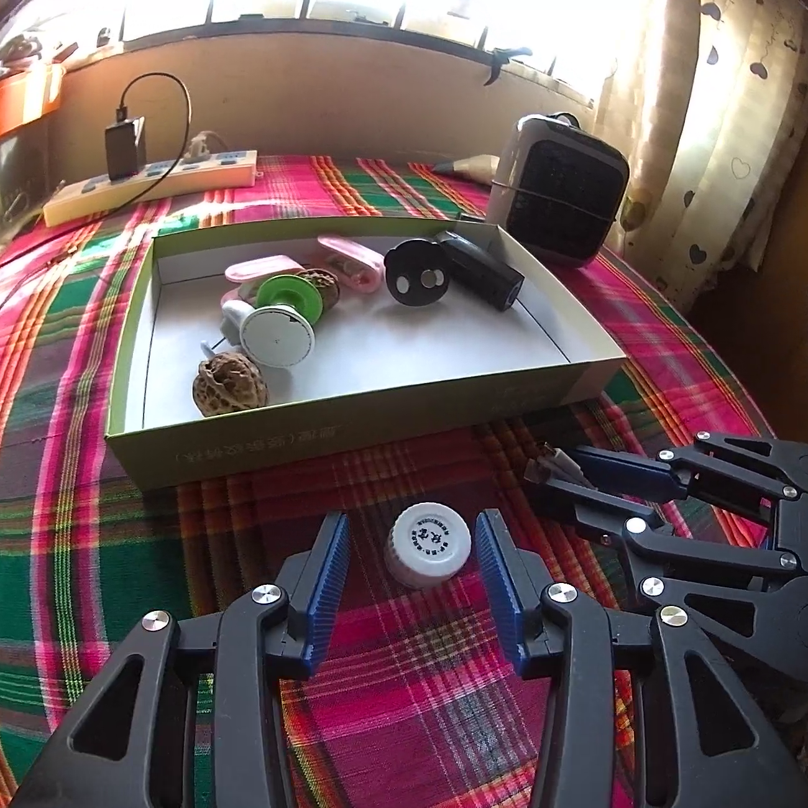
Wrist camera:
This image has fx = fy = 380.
the small white bottle how wide
[cm] About 2.7 cm
distance from camera to the small heater (cm)? About 26.0 cm
From where this photo was taken, how far away is the shallow green box (cm)? About 13.9 cm
Give me the direct distance from the shallow green box located at (350,429) to the small heater located at (561,187). [cm] About 27.7 cm
the depth at the power strip (cm)? About 25.8 cm
